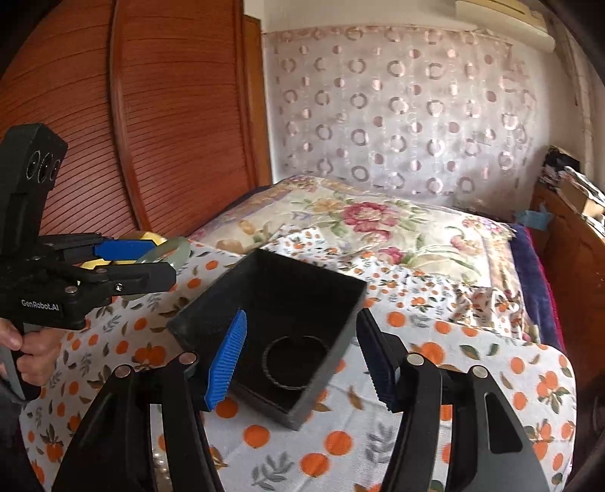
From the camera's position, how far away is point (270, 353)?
0.20 metres

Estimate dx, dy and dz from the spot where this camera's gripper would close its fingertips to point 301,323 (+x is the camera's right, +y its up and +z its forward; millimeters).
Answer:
(0, -32, 102)

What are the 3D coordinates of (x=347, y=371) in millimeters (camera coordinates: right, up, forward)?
(40, -101, 182)

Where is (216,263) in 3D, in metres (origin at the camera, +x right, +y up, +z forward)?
(-0.125, -0.012, 0.330)

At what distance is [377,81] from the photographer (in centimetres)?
139.4

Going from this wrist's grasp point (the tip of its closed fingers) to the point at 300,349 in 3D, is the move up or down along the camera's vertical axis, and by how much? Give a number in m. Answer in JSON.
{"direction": "down", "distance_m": 0.049}

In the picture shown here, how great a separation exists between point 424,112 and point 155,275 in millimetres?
1967

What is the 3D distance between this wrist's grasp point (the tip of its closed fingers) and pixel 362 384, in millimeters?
97

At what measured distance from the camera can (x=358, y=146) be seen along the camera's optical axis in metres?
1.79

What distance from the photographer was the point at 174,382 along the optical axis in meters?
0.06

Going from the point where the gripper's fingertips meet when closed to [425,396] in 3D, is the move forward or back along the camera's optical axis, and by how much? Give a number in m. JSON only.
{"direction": "back", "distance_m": 0.075}

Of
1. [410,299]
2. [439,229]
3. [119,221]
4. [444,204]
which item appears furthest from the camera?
[444,204]

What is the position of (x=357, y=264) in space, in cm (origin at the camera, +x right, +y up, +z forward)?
(17.1, -2.8, 69.4)

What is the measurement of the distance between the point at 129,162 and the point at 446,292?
3.762ft

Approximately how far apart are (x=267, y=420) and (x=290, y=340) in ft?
0.26

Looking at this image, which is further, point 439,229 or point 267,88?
point 267,88

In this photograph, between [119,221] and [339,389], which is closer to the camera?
[339,389]

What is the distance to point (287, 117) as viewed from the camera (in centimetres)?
191.2

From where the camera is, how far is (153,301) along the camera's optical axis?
0.27m

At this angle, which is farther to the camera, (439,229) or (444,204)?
(444,204)

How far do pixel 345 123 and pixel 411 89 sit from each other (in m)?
0.65

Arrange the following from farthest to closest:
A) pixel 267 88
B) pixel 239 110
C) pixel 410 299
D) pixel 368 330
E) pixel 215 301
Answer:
pixel 267 88, pixel 239 110, pixel 410 299, pixel 215 301, pixel 368 330

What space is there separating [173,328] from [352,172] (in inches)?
79.85

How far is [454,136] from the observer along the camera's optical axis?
4.399ft

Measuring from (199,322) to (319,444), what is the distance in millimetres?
147

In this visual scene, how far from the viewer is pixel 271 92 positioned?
1.83 m

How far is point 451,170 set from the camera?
1499 mm
